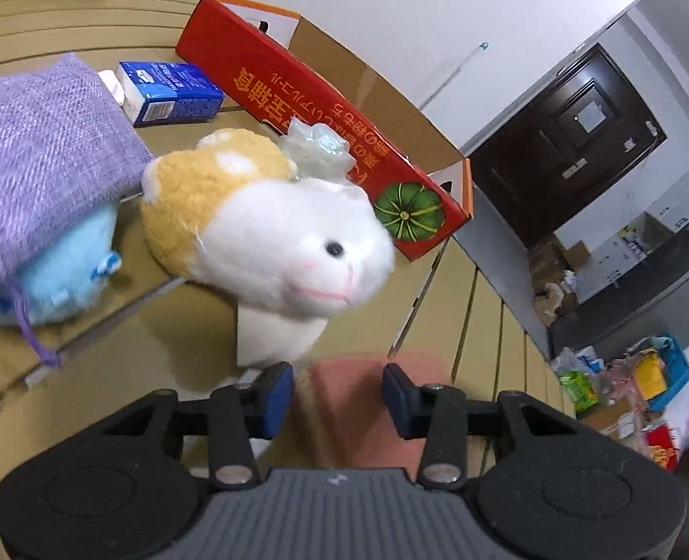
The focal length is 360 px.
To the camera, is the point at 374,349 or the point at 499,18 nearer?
the point at 374,349

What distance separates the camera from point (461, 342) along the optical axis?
1.021 ft

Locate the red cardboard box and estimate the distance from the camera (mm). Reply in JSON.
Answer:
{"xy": [324, 97], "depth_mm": 263}

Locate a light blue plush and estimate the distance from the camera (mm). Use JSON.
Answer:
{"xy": [67, 250], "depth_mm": 93}

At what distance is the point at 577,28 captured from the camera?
3.058 feet

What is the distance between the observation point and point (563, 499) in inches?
1.75

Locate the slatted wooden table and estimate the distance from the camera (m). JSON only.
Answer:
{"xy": [485, 317], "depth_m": 0.378}

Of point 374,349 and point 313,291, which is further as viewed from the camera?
point 374,349

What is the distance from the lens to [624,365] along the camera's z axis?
1.59m

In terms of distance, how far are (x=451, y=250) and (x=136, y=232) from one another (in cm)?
34.9

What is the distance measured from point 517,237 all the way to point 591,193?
975 mm

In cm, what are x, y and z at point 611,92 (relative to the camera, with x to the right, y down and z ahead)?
(268.4, -187.8, 243.0)

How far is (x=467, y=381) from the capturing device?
0.28m

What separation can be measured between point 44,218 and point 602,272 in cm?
360.3

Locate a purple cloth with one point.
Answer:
(34, 164)

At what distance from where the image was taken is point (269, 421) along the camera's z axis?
3.64 inches

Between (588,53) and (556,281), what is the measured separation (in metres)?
2.39

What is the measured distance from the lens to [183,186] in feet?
0.43

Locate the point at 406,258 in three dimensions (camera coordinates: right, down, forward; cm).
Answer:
(5.7, -2.0, 32.5)

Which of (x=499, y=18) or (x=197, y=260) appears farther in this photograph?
(x=499, y=18)

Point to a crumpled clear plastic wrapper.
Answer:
(317, 147)

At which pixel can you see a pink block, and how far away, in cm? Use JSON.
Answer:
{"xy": [343, 383], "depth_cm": 15.8}

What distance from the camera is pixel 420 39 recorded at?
1.24m
